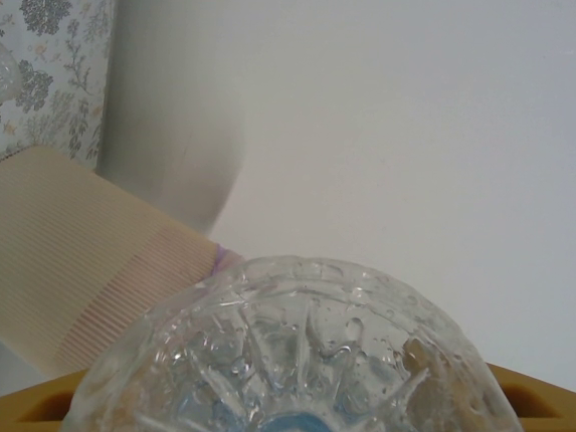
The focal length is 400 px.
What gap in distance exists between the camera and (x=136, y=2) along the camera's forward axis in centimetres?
51.8

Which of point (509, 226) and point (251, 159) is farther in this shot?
point (251, 159)

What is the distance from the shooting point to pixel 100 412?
0.06 meters

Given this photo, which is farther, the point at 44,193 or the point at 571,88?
the point at 44,193

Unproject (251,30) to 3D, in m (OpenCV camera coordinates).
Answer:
(-0.045, -0.229, 0.487)

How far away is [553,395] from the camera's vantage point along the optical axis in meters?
0.07

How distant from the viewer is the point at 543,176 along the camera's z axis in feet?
1.55

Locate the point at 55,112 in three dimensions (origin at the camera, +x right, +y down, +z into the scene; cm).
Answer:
(-29.6, -13.3, 49.3)

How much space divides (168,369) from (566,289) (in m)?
0.65

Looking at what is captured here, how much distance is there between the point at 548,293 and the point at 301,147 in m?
0.41

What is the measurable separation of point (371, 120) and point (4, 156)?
44.7 centimetres

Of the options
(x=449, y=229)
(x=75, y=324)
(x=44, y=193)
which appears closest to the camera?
(x=75, y=324)

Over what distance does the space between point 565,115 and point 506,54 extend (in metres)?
0.09

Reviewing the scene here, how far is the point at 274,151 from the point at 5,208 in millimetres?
346

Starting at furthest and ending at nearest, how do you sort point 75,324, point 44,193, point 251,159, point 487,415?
point 251,159 → point 44,193 → point 75,324 → point 487,415

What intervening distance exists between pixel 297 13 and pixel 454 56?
182 mm

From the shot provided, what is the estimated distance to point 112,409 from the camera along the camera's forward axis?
62 mm

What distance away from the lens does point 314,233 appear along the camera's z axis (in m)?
0.66

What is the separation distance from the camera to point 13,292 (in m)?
0.39

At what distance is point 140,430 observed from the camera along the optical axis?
0.196 feet

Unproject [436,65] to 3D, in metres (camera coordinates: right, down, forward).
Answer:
(0.163, -0.165, 0.438)

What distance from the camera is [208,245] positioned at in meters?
0.50

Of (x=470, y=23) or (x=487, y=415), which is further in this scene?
(x=470, y=23)
